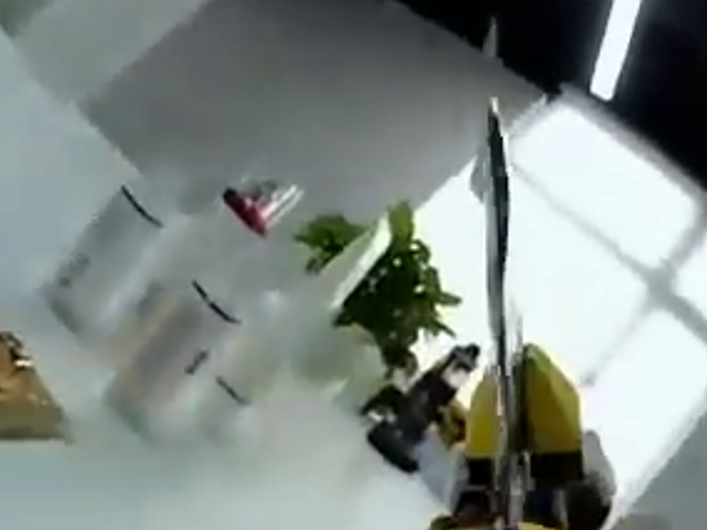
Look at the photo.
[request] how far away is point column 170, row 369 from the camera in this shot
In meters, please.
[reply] About 0.267 metres from the camera.
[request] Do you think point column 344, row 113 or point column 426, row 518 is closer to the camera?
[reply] Point column 426, row 518, by the look of it.
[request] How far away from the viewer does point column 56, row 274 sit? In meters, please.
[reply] Roughly 0.275 metres.
